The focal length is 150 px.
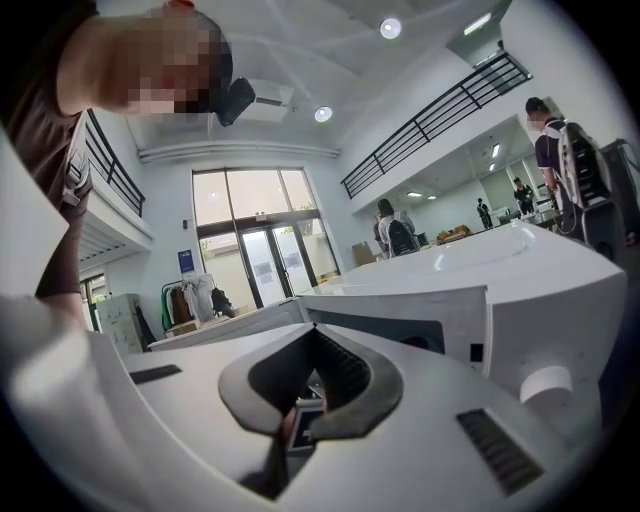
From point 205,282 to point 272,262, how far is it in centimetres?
171.9

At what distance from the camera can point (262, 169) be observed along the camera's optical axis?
4.294 m

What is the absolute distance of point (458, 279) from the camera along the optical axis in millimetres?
111

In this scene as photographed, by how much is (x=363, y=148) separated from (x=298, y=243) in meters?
3.791

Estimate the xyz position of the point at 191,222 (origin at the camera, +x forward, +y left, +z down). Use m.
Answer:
(2.811, 2.909, -0.689)

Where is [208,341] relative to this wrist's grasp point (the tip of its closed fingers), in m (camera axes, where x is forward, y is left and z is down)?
(0.131, 0.215, 0.126)

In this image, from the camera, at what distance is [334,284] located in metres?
0.339

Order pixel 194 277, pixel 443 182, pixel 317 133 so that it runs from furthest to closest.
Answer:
pixel 317 133 → pixel 443 182 → pixel 194 277

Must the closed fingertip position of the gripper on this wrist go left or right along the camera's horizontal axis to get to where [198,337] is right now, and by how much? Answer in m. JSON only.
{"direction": "left", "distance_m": 0.234}

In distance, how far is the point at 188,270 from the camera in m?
2.575

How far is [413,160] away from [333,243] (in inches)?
127.67

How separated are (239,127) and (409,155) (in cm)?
482.3

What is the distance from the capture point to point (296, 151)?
444.3cm

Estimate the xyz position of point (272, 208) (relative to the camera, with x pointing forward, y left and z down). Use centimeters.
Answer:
(418.2, 134.9, -128.2)

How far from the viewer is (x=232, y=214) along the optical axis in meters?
3.560

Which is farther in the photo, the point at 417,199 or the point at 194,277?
the point at 417,199

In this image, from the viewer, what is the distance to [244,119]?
3089 mm

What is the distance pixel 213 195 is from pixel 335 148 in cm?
465.2

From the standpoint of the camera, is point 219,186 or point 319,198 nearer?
point 219,186

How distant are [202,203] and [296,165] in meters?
3.215

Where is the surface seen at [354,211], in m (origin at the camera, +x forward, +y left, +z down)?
(5.240, -1.271, -1.480)

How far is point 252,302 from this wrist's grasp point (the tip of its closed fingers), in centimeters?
380.9

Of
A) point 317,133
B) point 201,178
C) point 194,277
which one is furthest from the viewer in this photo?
point 317,133

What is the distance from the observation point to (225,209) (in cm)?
349.8

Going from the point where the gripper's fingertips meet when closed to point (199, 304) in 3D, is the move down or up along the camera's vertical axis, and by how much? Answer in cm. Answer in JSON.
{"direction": "down", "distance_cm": 93.1}

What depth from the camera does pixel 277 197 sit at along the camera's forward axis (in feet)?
14.221
